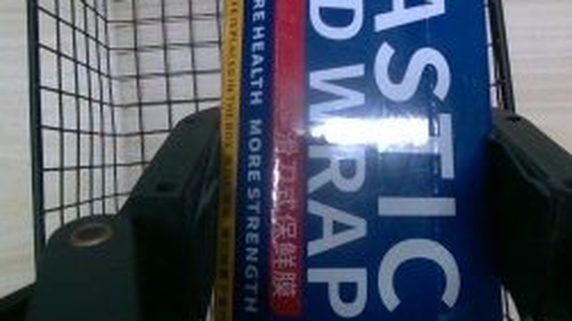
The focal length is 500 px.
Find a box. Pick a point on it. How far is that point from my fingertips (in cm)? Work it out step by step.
Where the fingertips would meet: pixel (345, 140), depth ≈ 11.2 cm
Box: pixel (358, 294), depth ≈ 7.0 cm
Ahead = object depth - fingertip depth = 7.0 - 11.2 = -4.2 cm
Right of the fingertips ≈ -0.2 cm
Down from the fingertips ≈ 2.0 cm
Distance = √(ahead² + right² + down²) = √((-4.2)² + (-0.2)² + 2.0²) = 4.7 cm
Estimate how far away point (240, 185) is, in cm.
7.3
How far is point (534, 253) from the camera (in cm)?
6.9
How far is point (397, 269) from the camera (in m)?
0.072
